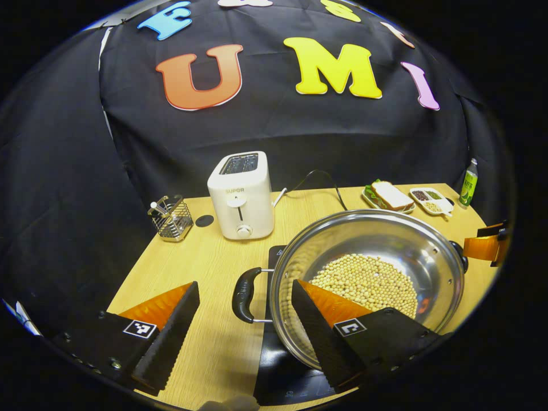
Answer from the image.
The nearer to the camera, of the wooden tabletop at <204, 262> and pixel <244, 238>, is the wooden tabletop at <204, 262>.
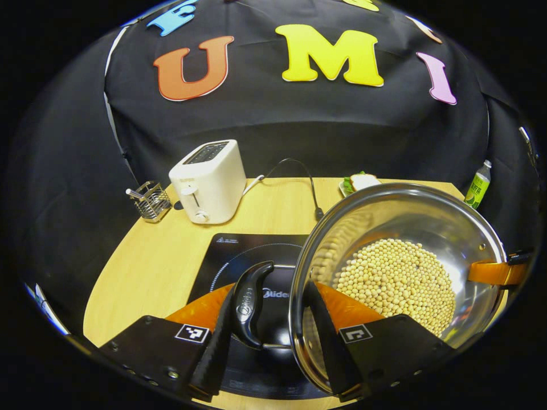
The nearer to the camera, of the induction cooktop at <236, 256> and pixel <203, 113>, is the induction cooktop at <236, 256>.
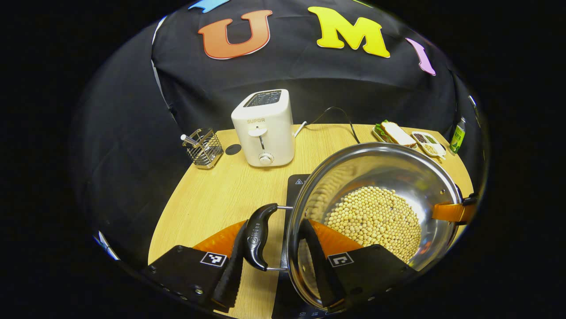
The nearer to the camera, of the dark induction cooktop at <295, 188> and the sandwich plate at <393, 133>, is the dark induction cooktop.
